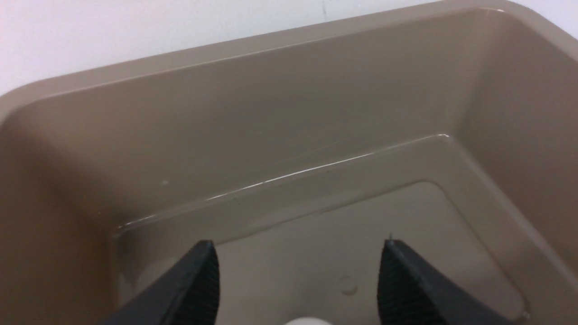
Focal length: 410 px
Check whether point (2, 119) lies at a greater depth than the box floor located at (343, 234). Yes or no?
No.

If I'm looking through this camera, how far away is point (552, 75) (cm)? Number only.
23.2

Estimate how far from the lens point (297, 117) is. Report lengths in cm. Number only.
25.1

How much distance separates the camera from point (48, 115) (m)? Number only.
0.196

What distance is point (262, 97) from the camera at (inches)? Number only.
9.1

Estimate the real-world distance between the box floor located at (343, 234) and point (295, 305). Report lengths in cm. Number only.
5.4

